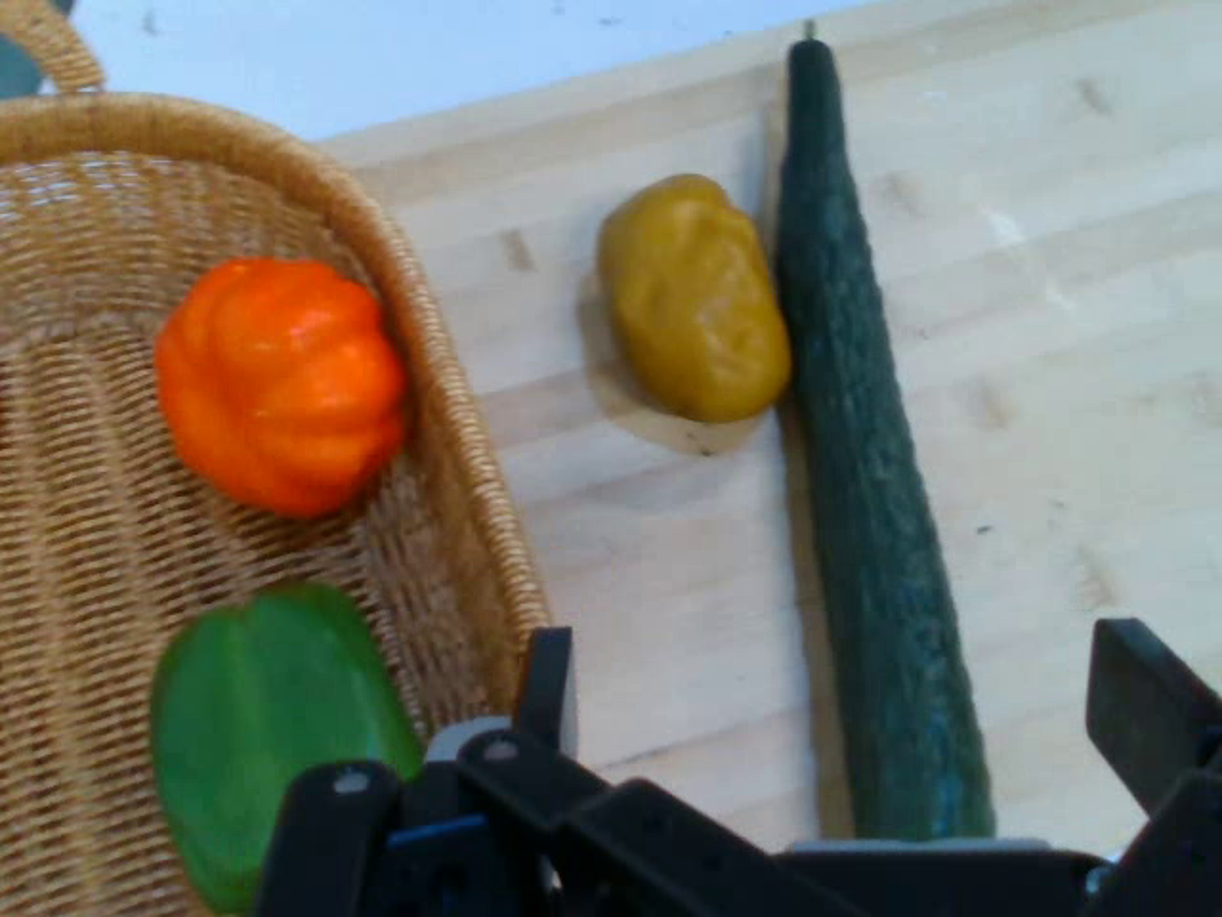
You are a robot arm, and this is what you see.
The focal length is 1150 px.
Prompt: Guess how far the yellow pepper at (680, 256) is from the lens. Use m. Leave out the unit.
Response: 0.386

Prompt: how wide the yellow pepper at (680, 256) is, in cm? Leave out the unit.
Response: 5.4

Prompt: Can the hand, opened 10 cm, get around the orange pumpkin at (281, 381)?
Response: Yep.

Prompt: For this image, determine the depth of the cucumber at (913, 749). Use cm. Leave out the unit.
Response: 32.5

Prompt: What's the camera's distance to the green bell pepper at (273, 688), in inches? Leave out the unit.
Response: 11.9

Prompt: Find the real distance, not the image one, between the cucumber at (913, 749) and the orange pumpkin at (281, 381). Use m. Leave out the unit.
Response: 0.210

